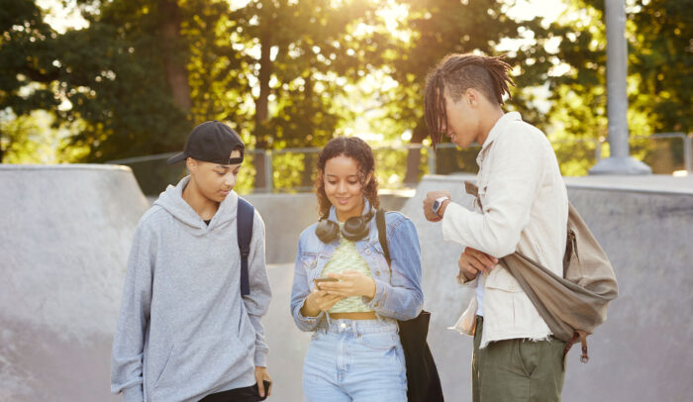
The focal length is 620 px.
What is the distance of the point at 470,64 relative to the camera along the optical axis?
2.40 m

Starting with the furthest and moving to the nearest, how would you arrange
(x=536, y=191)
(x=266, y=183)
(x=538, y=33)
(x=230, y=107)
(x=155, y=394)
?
(x=230, y=107) > (x=538, y=33) > (x=266, y=183) > (x=155, y=394) > (x=536, y=191)

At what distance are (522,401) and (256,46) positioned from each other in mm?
24896

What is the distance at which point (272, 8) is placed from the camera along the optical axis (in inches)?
929

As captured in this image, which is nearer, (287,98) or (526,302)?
(526,302)

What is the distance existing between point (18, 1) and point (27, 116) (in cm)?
360

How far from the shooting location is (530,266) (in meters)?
2.22

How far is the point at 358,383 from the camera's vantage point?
2814 mm

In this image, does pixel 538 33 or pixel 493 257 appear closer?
pixel 493 257

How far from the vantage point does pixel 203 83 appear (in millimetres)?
27219

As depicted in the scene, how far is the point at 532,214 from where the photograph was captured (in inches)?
89.4

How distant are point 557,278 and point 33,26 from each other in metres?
21.8

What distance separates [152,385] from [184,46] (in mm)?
22060

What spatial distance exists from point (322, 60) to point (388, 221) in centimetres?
2264

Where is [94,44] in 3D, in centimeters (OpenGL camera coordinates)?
(-850, 529, -2102)

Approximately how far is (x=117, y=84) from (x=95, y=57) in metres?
1.18

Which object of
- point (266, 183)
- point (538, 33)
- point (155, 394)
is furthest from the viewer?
point (538, 33)

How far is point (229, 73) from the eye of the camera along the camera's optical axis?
1040 inches

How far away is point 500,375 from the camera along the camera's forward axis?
2312 millimetres

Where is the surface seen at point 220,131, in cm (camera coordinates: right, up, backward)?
(-60, 33, -296)

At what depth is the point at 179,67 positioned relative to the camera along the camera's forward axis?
23906 millimetres

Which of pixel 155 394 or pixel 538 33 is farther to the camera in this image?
pixel 538 33

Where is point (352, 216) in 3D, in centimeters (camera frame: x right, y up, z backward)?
(3, -8, -308)
